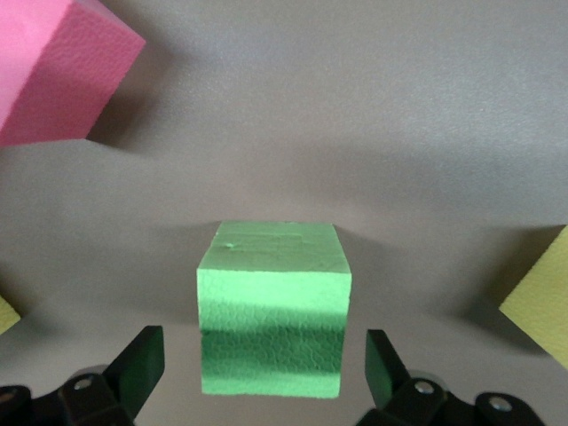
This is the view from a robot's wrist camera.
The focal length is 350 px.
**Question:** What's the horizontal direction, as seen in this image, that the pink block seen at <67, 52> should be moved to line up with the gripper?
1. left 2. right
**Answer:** 2. right

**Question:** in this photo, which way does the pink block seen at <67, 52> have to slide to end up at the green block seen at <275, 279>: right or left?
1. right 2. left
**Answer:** 1. right

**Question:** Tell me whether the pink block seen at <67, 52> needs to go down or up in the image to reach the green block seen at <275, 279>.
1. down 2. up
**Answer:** 1. down

